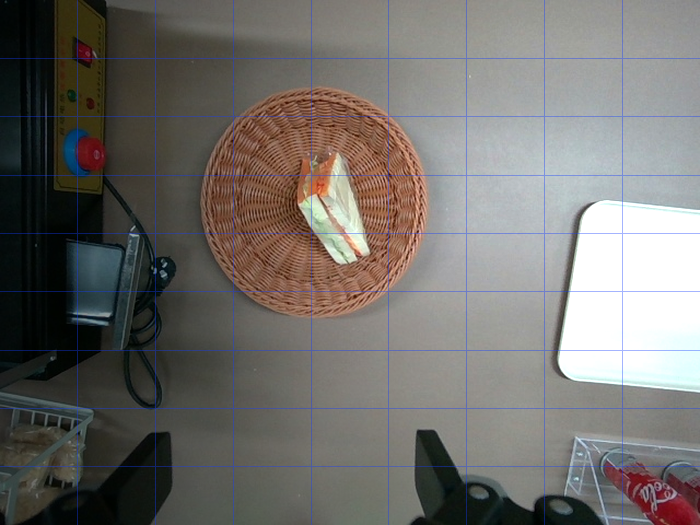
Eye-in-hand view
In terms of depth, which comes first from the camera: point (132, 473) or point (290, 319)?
point (132, 473)
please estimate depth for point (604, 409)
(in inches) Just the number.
25.0
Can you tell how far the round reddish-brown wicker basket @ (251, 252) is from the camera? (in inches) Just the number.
23.2
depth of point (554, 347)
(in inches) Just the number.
24.6
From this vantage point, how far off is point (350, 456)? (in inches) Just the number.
25.3
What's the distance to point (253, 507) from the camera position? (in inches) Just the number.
25.6
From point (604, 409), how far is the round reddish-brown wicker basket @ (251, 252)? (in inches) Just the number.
22.5
